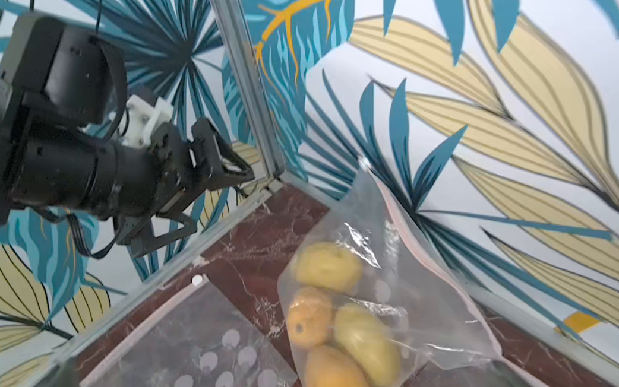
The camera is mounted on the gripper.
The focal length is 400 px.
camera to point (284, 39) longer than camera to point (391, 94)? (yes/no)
Yes
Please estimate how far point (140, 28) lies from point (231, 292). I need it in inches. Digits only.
15.1
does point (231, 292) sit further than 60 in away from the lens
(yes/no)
No
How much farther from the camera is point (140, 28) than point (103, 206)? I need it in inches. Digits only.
9.2
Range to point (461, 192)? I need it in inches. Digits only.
19.6
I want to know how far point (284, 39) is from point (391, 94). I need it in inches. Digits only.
7.4
